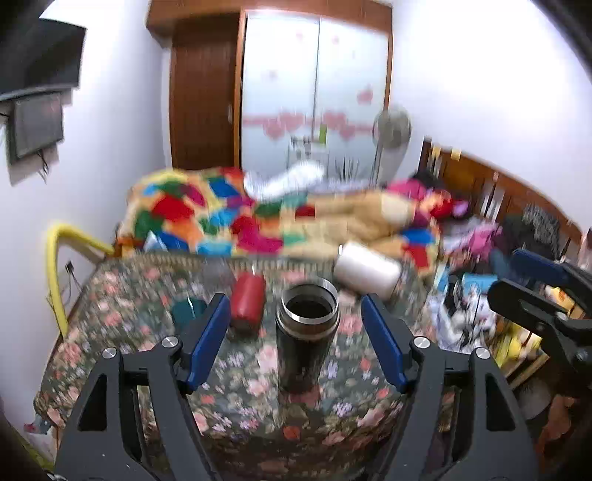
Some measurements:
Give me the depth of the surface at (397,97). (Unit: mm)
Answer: 1806 millimetres
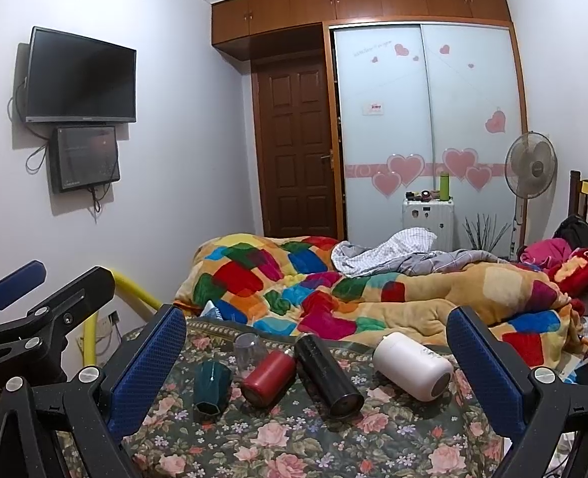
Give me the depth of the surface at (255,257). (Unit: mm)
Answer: 1199 millimetres
